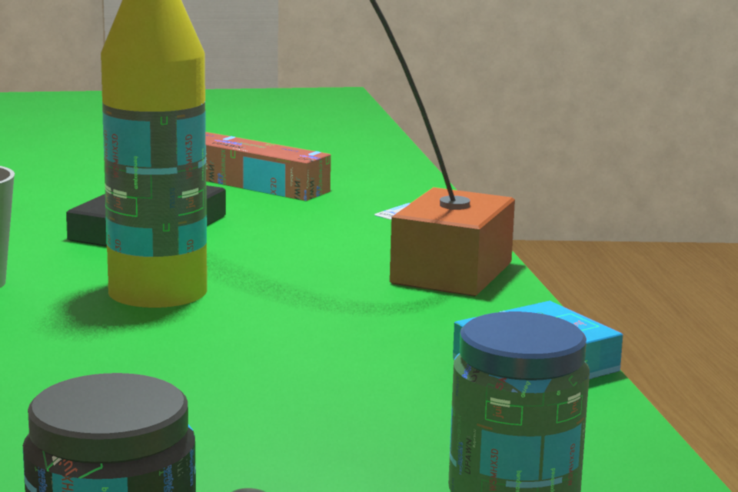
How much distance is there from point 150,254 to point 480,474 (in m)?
0.39

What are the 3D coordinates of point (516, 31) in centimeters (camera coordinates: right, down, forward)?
(39.0, -56.9, 391.2)

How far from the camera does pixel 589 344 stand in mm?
984

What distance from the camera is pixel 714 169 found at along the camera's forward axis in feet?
13.26

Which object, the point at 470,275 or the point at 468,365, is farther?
the point at 470,275

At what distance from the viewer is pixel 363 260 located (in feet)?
4.03

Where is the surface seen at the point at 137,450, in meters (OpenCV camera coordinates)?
(-0.104, 0.092, 0.662)

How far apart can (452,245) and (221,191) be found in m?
0.27

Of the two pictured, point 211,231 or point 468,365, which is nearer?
point 468,365

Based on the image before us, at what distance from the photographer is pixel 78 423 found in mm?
666

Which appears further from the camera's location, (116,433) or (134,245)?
(134,245)

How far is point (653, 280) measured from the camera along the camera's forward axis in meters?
3.78

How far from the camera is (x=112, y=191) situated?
109.4 centimetres

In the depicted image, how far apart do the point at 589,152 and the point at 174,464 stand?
135.10 inches

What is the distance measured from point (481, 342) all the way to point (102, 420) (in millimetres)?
215

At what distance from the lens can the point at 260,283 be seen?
116.7 centimetres

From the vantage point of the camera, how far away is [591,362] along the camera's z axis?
99.0cm
